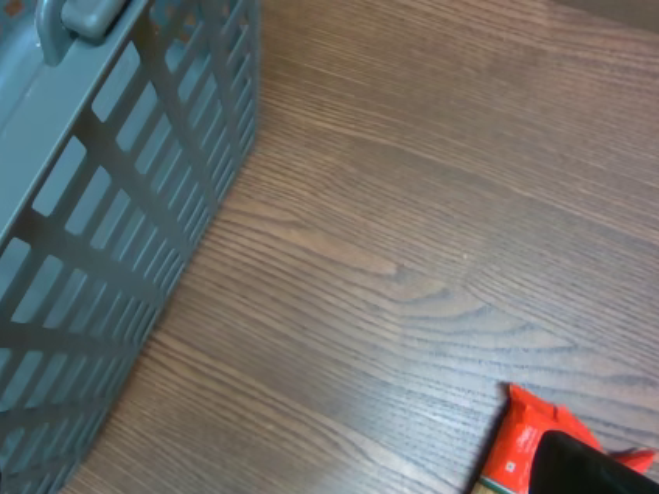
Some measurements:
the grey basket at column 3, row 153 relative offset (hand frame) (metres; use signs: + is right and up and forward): (-0.069, 0.043, 0.068)
